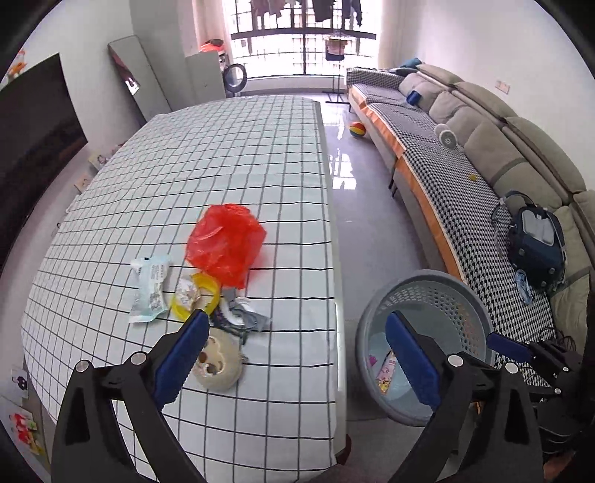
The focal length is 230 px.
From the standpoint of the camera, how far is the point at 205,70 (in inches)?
60.63

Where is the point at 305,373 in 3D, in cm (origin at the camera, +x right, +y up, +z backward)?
(1.0, -15.2, -24.8)

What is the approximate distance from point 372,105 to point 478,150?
0.982 metres

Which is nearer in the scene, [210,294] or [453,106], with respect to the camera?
[210,294]

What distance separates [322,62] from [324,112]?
1327mm

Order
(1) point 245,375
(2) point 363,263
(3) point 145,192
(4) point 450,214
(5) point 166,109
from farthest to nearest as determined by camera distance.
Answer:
1. (5) point 166,109
2. (2) point 363,263
3. (4) point 450,214
4. (3) point 145,192
5. (1) point 245,375

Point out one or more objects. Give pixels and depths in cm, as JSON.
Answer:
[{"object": "wrapper", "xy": [193, 295], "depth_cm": 28.5}, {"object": "table", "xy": [231, 167], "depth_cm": 50.0}, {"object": "round toy", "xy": [219, 362], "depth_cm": 22.0}, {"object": "packet", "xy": [150, 290], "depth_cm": 28.1}, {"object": "bag", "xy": [225, 243], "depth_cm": 29.3}, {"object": "sofa", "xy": [464, 178], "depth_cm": 96.4}]

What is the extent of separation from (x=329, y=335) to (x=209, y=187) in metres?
0.387

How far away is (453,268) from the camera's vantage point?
74.5 cm

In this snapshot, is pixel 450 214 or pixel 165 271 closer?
pixel 165 271

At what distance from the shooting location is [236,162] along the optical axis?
51.3cm

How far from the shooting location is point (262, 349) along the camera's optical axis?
268 mm

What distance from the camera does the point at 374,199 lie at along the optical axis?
1.533m

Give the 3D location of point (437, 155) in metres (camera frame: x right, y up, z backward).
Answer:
(0.820, 0.550, -1.077)

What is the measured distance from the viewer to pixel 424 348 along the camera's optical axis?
0.077m

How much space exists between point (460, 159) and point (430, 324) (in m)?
1.232

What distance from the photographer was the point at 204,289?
12.48 inches

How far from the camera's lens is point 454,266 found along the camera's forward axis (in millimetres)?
745
